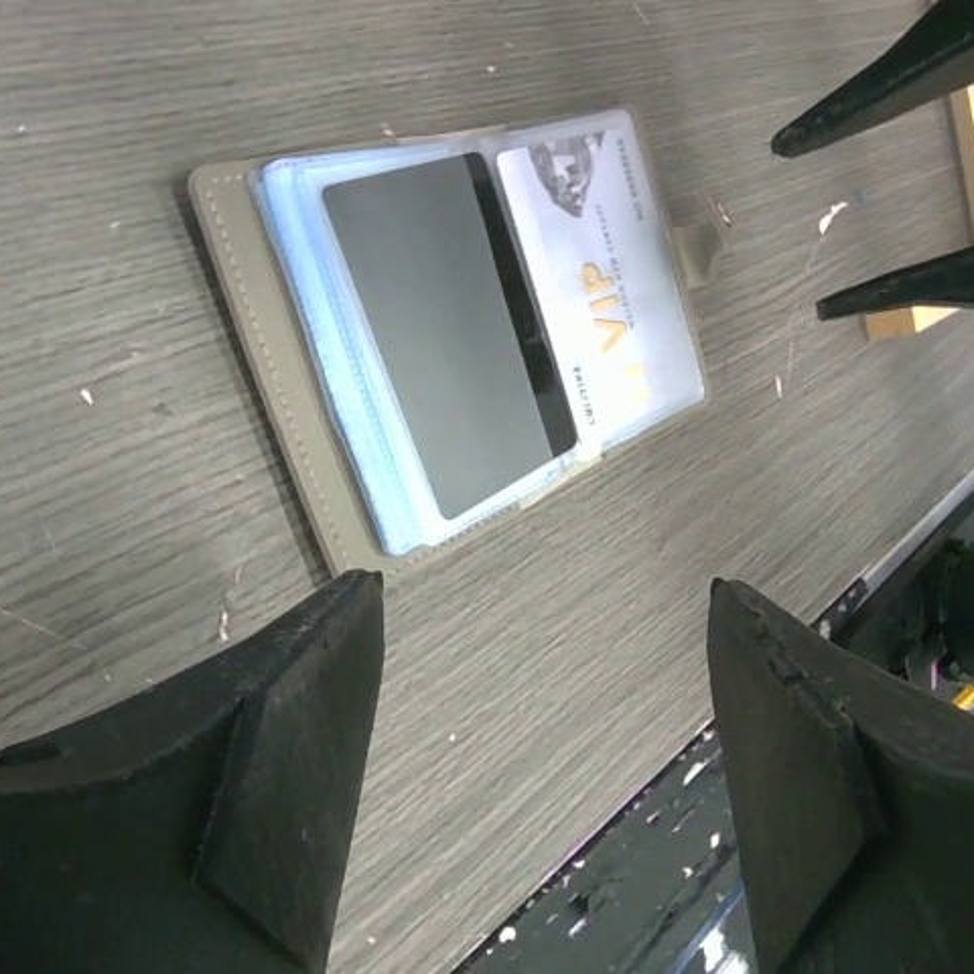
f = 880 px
**Question:** Viewed from the camera, which direction does the dark card at column 437, row 335 move if it trades places with the white card at column 601, row 272: left or right?
**Answer:** right

**Question:** On a slide of this picture viewed from its printed side, which way from the dark card at column 437, row 335 is the white card at column 601, row 272, left or right?
**Answer:** right

